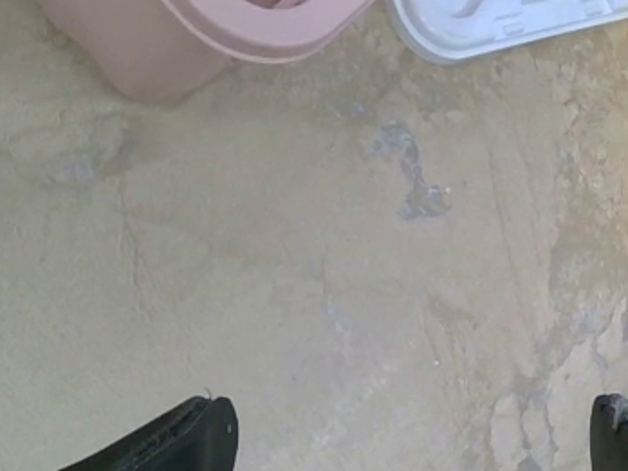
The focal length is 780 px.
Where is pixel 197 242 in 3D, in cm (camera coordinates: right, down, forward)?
(-5.0, 0.4, 36.3)

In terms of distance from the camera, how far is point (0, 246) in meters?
0.33

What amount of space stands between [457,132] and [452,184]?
3.1 cm

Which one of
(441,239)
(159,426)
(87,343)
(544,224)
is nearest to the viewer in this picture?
(159,426)

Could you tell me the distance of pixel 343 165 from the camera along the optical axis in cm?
40.1

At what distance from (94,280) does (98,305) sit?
1.1 centimetres

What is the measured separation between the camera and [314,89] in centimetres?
40.1

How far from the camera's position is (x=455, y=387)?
0.41 meters

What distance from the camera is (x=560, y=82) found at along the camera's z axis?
0.48 m

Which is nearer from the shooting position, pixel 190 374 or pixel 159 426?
pixel 159 426

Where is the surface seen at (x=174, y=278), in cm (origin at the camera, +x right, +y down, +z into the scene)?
(-5.9, 2.0, 35.6)

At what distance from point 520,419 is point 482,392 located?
31mm

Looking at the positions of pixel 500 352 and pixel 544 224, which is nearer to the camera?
pixel 500 352

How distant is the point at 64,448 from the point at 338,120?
0.20 m

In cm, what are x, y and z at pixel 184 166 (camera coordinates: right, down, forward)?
(-5.6, -3.0, 36.6)

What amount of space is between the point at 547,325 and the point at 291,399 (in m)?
0.17

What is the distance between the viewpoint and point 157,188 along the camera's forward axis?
0.36 metres

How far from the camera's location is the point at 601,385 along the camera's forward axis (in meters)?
0.45

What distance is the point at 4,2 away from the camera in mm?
347

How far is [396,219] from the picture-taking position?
40.9cm

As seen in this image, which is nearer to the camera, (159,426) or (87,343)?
(159,426)

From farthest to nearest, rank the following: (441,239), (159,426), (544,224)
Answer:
1. (544,224)
2. (441,239)
3. (159,426)
